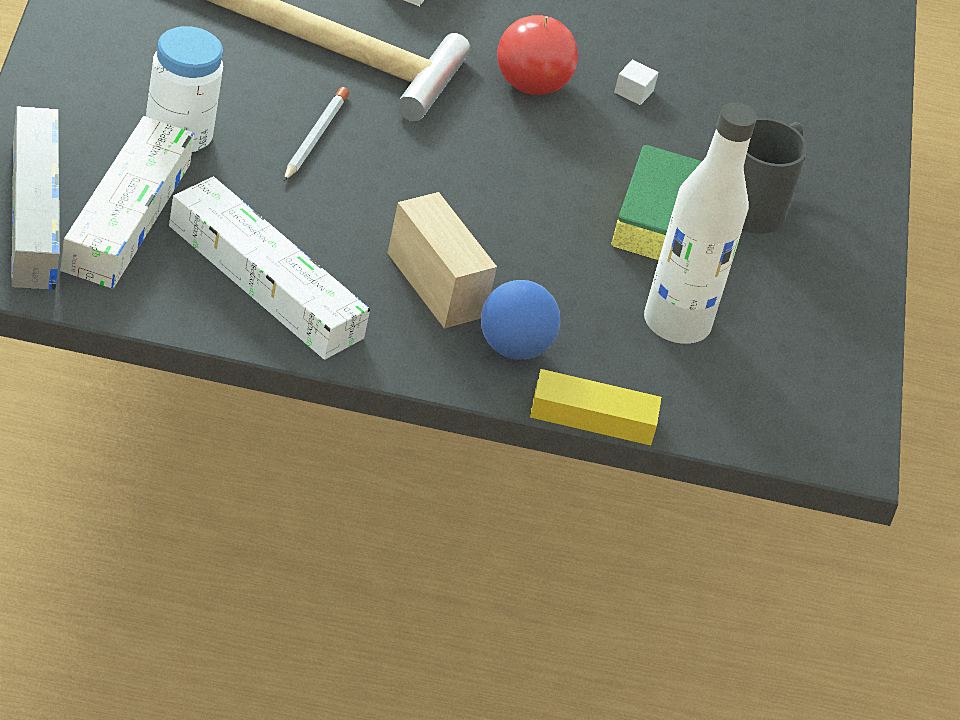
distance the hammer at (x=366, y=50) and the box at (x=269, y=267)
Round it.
1 foot
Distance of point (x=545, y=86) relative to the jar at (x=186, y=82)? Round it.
1 foot
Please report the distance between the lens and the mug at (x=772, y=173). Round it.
9 feet
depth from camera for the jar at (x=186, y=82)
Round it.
9 feet
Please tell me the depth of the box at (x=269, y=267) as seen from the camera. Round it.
9 feet
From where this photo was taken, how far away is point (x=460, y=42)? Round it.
10 feet
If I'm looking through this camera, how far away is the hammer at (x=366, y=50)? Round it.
9 feet
